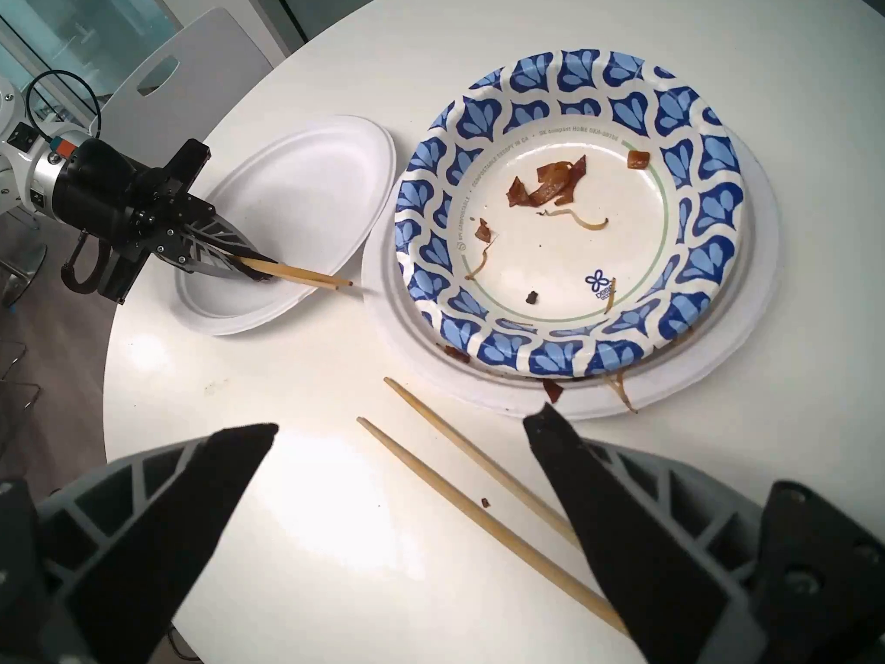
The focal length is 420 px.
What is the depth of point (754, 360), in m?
0.19
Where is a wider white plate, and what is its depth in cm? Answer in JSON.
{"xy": [309, 198], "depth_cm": 40.1}
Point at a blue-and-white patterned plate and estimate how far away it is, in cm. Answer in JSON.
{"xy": [555, 105], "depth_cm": 23.9}
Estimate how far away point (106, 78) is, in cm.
303.0
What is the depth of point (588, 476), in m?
0.08
